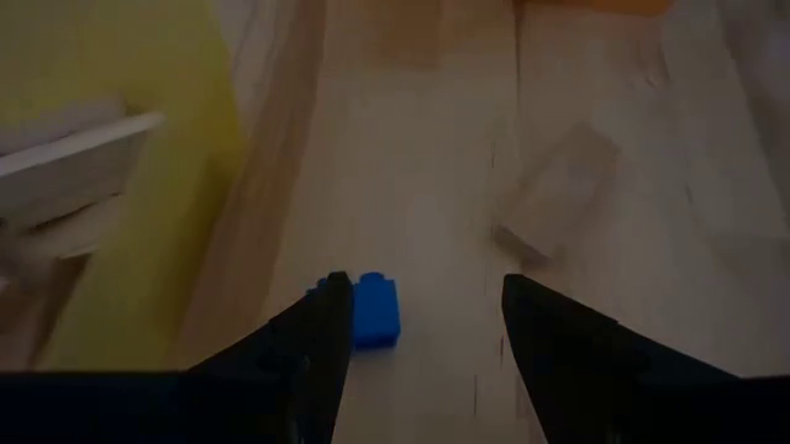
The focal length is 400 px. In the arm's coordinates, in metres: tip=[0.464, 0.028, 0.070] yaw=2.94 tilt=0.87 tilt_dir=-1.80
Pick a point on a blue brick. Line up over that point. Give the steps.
Blue brick: pixel (373, 308)
Going straight down, the gripper lands at: (418, 348)
Error right in the image ≈ -0.017 m
Error up in the image ≈ 0.006 m
Image right, in the arm's axes = (cos(yaw), sin(yaw)) = (cos(2.94), sin(2.94)) = (-0.980, 0.200)
Image up, in the arm's axes = (-sin(yaw), cos(yaw)) = (-0.200, -0.980)
Move = error right × image right + error up × image up = -0.017 × (-0.980, 0.200) + 0.006 × (-0.200, -0.980) = (0.015, -0.009) m
New position = tip + move = (0.464, 0.028) + (0.015, -0.009) = (0.479, 0.019) m
Distance to move = √(0.015² + (-0.009)²) = 0.017 m
Lined up already (within 0.02 m)? 0.017 < 0.02, so yes
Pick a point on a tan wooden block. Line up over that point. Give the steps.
Tan wooden block: pixel (556, 190)
Going straight down, the gripper lands at: (418, 348)
Error right in the image ≈ 0.066 m
Error up in the image ≈ 0.069 m
Image right, in the arm's axes = (cos(yaw), sin(yaw)) = (cos(2.94), sin(2.94)) = (-0.980, 0.200)
Image up, in the arm's axes = (-sin(yaw), cos(yaw)) = (-0.200, -0.980)
Move = error right × image right + error up × image up = 0.066 × (-0.980, 0.200) + 0.069 × (-0.200, -0.980) = (-0.078, -0.054) m
New position = tip + move = (0.464, 0.028) + (-0.078, -0.054) = (0.386, -0.026) m
Distance to move = √((-0.078)² + (-0.054)²) = 0.095 m
Lined up already (within 0.02 m)? 0.095 ≥ 0.02, so no
